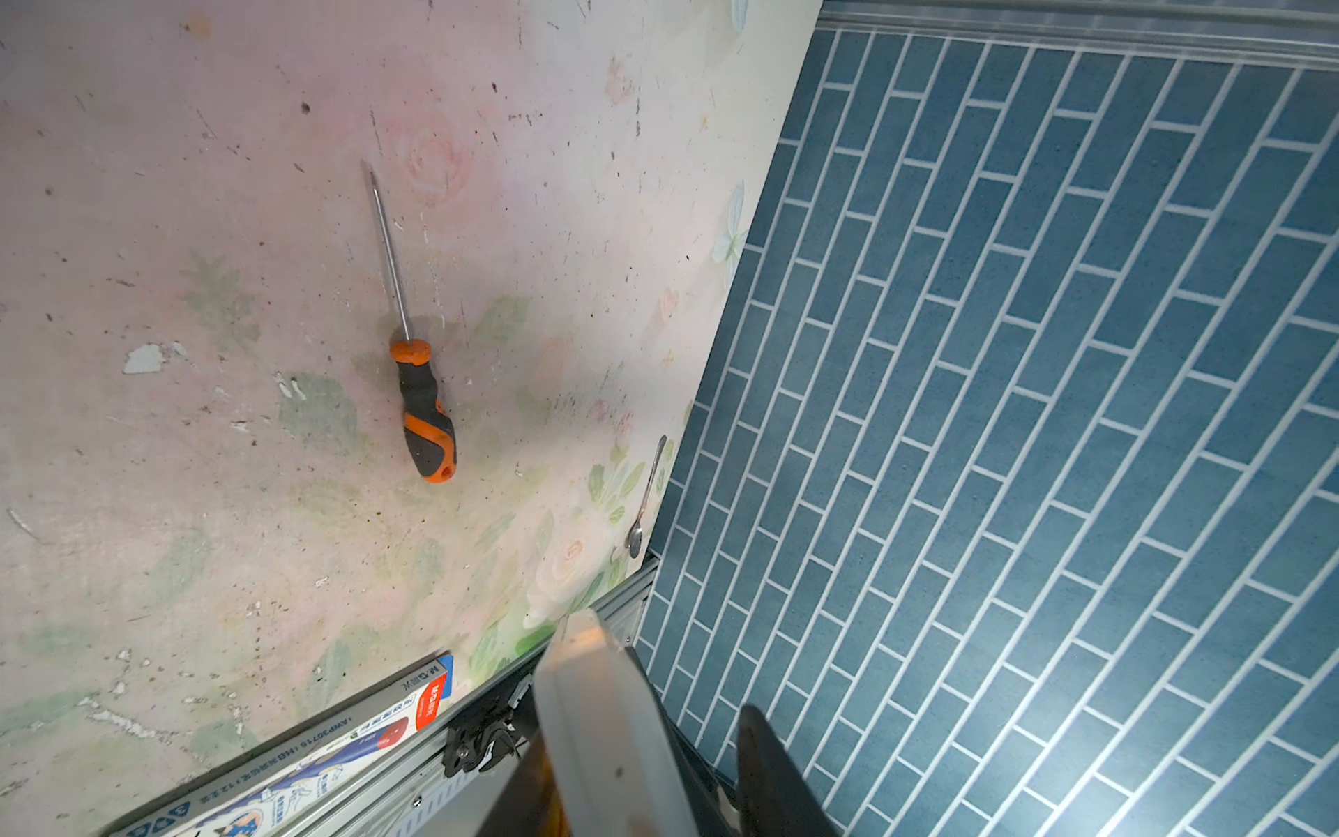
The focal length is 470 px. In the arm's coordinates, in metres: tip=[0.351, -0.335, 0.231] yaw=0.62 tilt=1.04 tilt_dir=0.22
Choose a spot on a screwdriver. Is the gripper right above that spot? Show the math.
Screwdriver: pixel (429, 431)
Spot straight below the gripper: (148, 365)
Gap right in the picture: about 0.075 m
Gap up in the picture: about -0.078 m
Picture right, in the arm's axes = (cos(yaw), sin(yaw)) = (cos(0.62), sin(0.62)) = (0.814, 0.581)
Picture up, in the arm's axes = (-sin(yaw), cos(yaw)) = (-0.581, 0.814)
Move = gap right * picture right + gap up * picture up = 0.075 * (0.814, 0.581) + (-0.078) * (-0.581, 0.814) = (0.106, -0.020) m
Target = tip + move = (0.351, -0.335) + (0.106, -0.020) = (0.457, -0.355) m
Length of the move = sqrt(0.106^2 + (-0.020)^2) = 0.108 m
Lined up (within 0.02 m)? 0.108 >= 0.02, so no
